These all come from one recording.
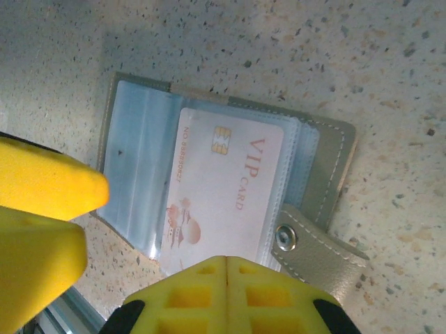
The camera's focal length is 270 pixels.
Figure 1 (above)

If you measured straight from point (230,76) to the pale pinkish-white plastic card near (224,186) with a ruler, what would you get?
roughly 5.4 centimeters
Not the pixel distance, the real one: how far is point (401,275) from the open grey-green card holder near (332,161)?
It comes to 4.4 centimeters.
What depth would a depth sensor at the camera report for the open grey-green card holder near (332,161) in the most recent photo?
Estimated at 10.1 centimeters.
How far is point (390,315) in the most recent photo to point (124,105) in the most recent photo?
roughly 16.6 centimeters
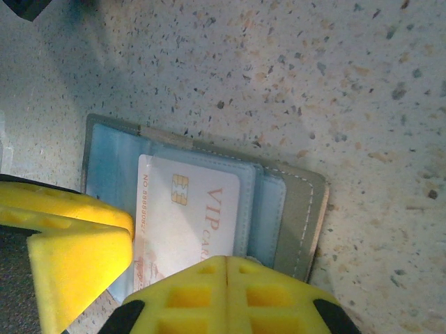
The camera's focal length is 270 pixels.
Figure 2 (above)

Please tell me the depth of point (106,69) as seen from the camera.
Around 17.4 centimeters.
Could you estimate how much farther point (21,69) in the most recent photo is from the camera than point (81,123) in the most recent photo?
by 10.2 centimeters
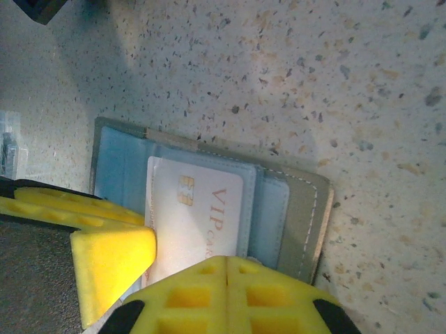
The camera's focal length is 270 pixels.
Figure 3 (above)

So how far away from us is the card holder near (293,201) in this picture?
Somewhere near 9.0 centimeters.
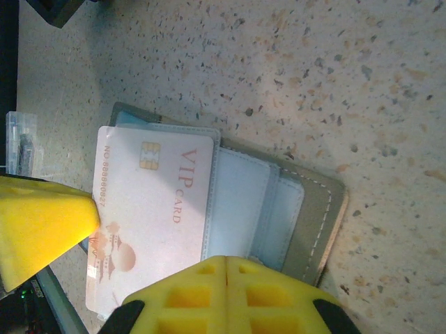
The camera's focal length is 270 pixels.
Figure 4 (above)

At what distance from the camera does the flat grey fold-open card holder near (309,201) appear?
8.6 centimeters, roughly.
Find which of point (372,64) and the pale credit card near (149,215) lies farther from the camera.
The pale credit card near (149,215) sits farther back.
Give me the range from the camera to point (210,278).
About 7.4 centimeters.
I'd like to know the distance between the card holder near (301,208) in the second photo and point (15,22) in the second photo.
Roughly 40.1 centimeters in a straight line.
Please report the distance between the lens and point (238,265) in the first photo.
The depth is 8.3 centimeters.
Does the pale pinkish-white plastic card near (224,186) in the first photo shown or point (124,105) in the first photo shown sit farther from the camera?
Looks like point (124,105) in the first photo shown.
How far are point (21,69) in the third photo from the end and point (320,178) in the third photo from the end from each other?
About 35.7 centimeters.
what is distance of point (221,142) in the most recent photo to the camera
Around 11.5 centimeters.
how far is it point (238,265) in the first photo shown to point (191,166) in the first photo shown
About 6.0 centimeters.
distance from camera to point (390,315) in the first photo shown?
Somewhere near 9.2 centimeters.
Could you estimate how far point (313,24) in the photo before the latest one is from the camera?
8.5 centimeters from the camera.
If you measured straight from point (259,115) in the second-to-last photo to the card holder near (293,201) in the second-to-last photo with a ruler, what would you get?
Approximately 3.3 centimeters.
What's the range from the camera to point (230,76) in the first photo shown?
It's roughly 13.1 centimeters from the lens.
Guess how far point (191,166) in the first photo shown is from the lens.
13.1 centimeters, roughly.
